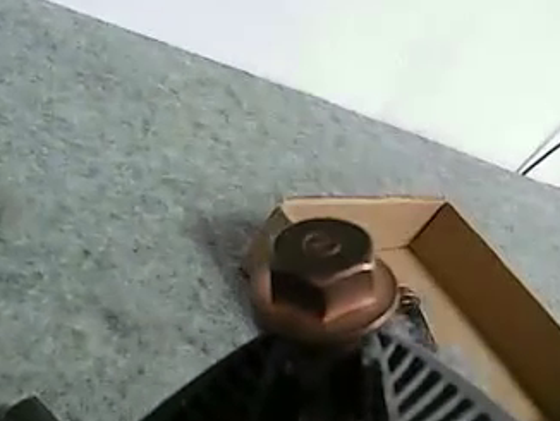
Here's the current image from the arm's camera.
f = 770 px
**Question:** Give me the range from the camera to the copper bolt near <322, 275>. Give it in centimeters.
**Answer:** roughly 9.9 centimetres

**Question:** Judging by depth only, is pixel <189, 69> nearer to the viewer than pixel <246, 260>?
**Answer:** no

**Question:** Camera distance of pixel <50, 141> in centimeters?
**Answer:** roughly 36.4 centimetres

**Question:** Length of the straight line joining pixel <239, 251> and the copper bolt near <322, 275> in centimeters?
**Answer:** roughly 27.9 centimetres

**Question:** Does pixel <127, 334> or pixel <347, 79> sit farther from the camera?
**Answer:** pixel <347, 79>

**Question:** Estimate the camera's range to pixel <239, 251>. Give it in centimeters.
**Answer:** roughly 37.7 centimetres

